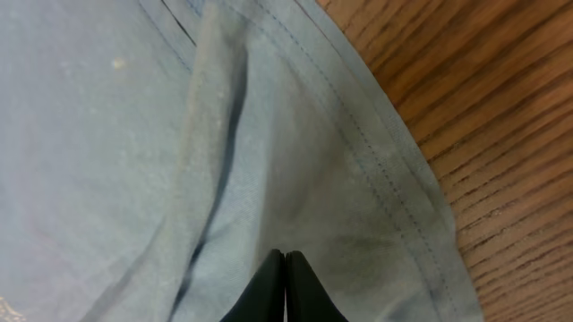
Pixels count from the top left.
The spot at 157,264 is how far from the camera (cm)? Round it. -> It's roughly 17 cm from the lens.
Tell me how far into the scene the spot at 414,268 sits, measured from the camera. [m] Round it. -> The camera is 0.13 m from the spot at 414,268.
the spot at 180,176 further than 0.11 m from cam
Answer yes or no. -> yes
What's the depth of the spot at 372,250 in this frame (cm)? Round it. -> Roughly 13 cm from the viewpoint.
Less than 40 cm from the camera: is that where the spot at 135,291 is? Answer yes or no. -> yes
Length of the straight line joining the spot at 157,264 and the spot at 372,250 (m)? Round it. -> Looks like 0.12 m.
